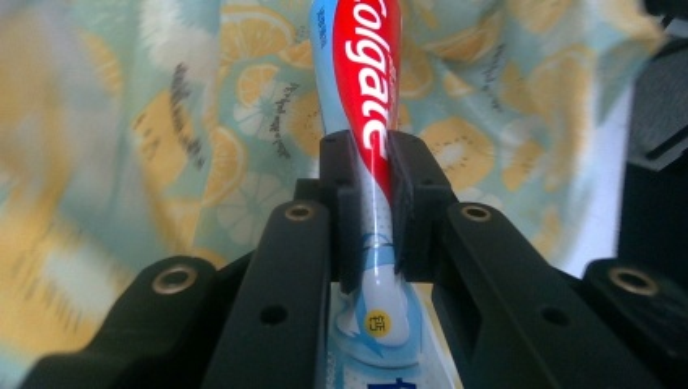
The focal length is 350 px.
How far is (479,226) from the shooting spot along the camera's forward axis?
0.243 feet

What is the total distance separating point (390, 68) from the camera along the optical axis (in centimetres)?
11.0

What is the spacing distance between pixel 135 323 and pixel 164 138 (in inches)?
6.57

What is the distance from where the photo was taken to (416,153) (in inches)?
3.76

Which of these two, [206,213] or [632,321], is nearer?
[632,321]

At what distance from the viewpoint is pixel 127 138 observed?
197 mm

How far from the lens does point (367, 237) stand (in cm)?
9.1

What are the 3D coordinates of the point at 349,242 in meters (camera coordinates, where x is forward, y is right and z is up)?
(0.086, 0.002, -0.012)

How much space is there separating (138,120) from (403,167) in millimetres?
177

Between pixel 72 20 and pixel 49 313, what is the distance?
16.5 centimetres

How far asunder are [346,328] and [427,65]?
0.18 m

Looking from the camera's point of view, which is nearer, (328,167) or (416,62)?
(328,167)

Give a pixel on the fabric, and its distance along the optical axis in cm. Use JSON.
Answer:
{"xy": [202, 122], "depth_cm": 20.1}

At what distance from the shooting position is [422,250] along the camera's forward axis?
0.282ft

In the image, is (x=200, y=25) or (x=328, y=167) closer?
(x=328, y=167)

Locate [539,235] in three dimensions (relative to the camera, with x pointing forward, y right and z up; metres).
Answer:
(0.194, 0.110, -0.023)

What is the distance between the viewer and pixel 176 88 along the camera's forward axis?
209mm

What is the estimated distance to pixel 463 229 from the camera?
0.239 ft
